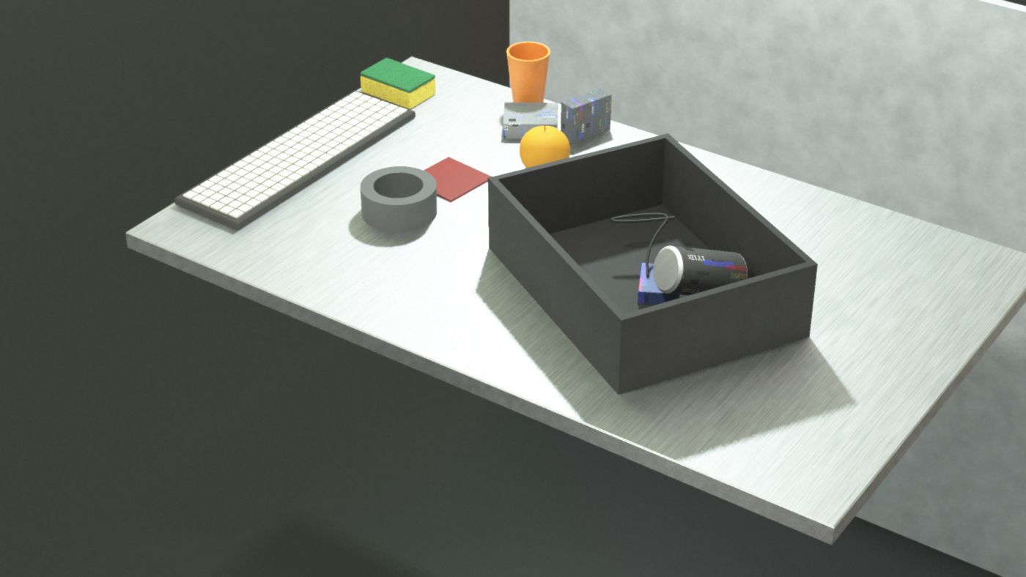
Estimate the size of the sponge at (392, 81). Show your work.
Real size ≈ 12.5 cm
Edges: (363, 71), (432, 95)
Size in the image = √((432 − 363)² + (95 − 71)²) = 73 px
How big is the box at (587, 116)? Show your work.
Real size ≈ 7.3 cm
Edges: (579, 95), (594, 135)
Size in the image = √((594 − 579)² + (135 − 95)²) = 43 px
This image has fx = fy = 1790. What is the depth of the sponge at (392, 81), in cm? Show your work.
Depth = focal length × real size ÷ size in the image = 1790 × 12.5 ÷ 73 = 306.5 cm
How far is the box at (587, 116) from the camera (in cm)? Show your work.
Depth = focal length × real size ÷ size in the image = 1790 × 7.3 ÷ 43 = 303.9 cm
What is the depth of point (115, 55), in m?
5.188
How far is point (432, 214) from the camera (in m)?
2.710
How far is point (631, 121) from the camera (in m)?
3.378
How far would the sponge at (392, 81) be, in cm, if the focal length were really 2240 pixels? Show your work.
Depth = focal length × real size ÷ size in the image = 2240 × 12.5 ÷ 73 = 383.6 cm
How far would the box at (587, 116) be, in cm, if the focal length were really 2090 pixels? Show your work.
Depth = focal length × real size ÷ size in the image = 2090 × 7.3 ÷ 43 = 354.8 cm
